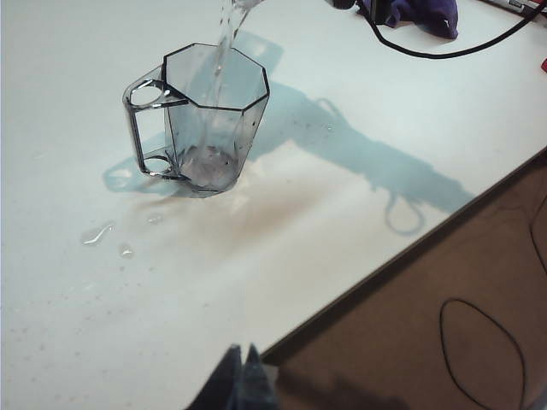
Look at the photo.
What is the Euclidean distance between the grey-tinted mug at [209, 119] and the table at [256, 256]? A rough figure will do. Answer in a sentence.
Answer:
From the grey-tinted mug at [209, 119] to the table at [256, 256] it is 118 millimetres.
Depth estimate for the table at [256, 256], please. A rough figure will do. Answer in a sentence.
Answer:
From where the picture was taken, the table at [256, 256] is about 325 millimetres away.
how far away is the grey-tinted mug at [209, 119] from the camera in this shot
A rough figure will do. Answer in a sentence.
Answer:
The distance from the camera to the grey-tinted mug at [209, 119] is 285 millimetres.
